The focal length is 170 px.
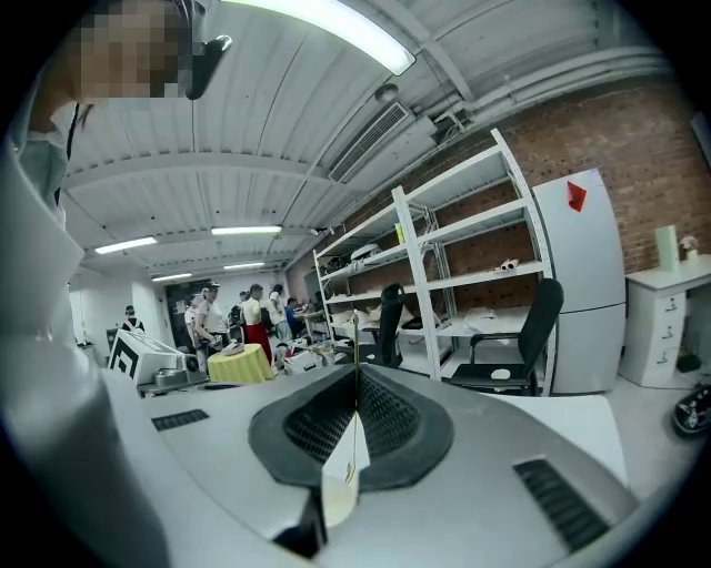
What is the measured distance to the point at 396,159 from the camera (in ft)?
5.847

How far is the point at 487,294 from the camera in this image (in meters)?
1.526

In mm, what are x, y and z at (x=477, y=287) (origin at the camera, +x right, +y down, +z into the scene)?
(1309, 66, 1607)

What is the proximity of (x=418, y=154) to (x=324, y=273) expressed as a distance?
8.068 ft

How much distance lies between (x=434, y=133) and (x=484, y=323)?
202.4 cm

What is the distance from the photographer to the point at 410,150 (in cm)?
163.5

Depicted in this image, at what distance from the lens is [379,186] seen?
2.313m

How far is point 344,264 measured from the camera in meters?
2.526

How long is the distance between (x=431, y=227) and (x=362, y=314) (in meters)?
1.465

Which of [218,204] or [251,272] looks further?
[251,272]

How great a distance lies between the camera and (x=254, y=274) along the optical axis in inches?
221.70

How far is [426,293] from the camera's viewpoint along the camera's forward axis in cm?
144.2

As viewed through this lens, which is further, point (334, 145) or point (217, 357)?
point (334, 145)

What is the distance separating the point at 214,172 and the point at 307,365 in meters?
2.841

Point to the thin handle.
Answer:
(357,344)

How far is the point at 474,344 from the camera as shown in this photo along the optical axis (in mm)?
969

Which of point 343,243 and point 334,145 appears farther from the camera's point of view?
point 343,243

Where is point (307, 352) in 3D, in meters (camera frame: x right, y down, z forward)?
(-0.676, 0.953, 2.116)
